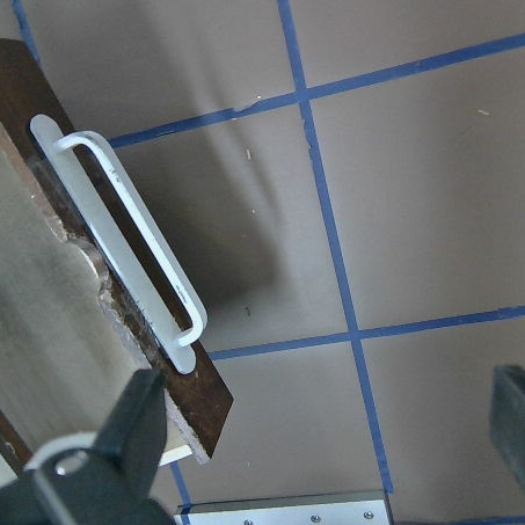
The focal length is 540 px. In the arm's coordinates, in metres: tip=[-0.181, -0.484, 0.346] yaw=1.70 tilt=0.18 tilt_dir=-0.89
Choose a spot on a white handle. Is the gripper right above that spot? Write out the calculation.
White handle: pixel (56, 145)
Where the gripper would land: (369, 174)
Offset right in the picture ≈ -0.199 m
Offset up in the picture ≈ 0.045 m
Picture right, in the arm's axes = (cos(yaw), sin(yaw)) = (cos(1.70), sin(1.70)) = (-0.129, 0.992)
Picture up, in the arm's axes = (-sin(yaw), cos(yaw)) = (-0.992, -0.129)
Move = offset right × picture right + offset up × picture up = -0.199 × (-0.129, 0.992) + 0.045 × (-0.992, -0.129) = (-0.019, -0.203) m
Goal = tip + move = (-0.181, -0.484) + (-0.019, -0.203) = (-0.200, -0.687) m
Distance to move = √((-0.019)² + (-0.203)²) = 0.204 m
Lined up (within 0.02 m)? 0.204 ≥ 0.02, so no
